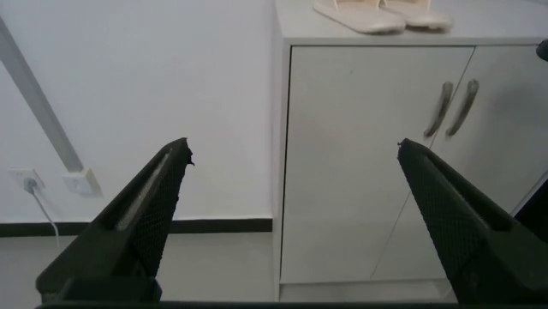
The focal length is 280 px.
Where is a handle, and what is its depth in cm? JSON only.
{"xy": [473, 88], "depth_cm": 34.3}
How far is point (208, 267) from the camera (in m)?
0.771
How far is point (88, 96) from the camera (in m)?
0.570
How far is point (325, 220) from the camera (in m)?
0.498
